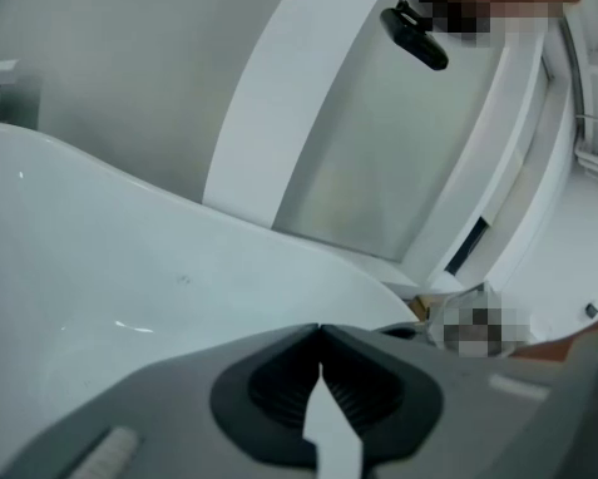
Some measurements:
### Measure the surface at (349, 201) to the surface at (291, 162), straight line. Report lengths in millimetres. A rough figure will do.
374 millimetres or so.

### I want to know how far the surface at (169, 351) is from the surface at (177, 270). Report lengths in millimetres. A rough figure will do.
264 millimetres

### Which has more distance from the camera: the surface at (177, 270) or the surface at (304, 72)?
the surface at (177, 270)

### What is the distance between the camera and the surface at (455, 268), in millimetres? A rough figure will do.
1424 millimetres.

